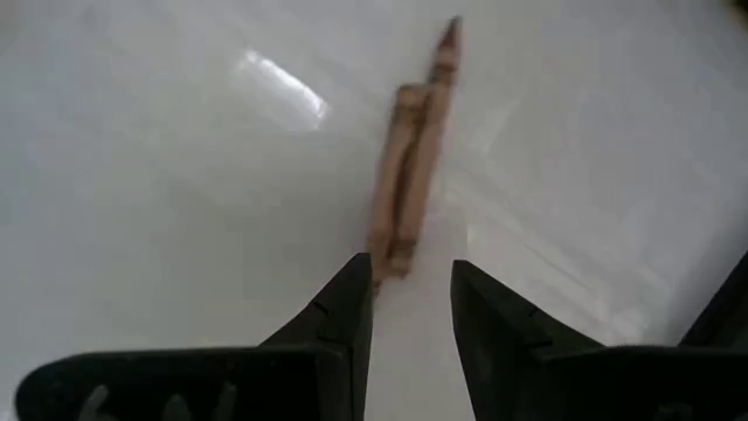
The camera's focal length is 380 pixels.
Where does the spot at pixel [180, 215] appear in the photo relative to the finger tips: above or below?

above

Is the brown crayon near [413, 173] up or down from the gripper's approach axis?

up

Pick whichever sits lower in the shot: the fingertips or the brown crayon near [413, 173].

the fingertips

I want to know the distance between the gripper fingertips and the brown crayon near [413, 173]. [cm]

3.7 centimetres

